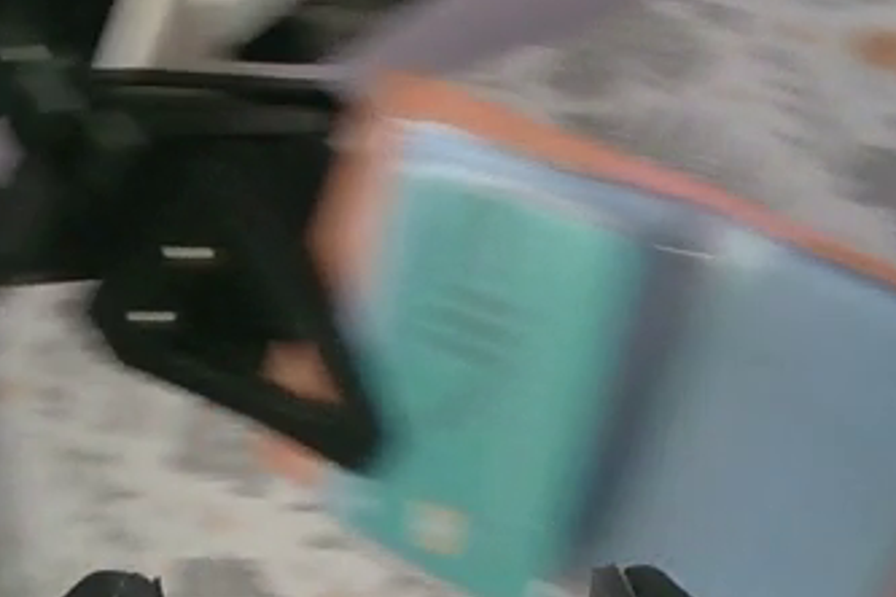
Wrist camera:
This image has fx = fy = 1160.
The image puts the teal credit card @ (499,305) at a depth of 23.5 cm.
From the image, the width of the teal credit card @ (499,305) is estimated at 5.4 cm.
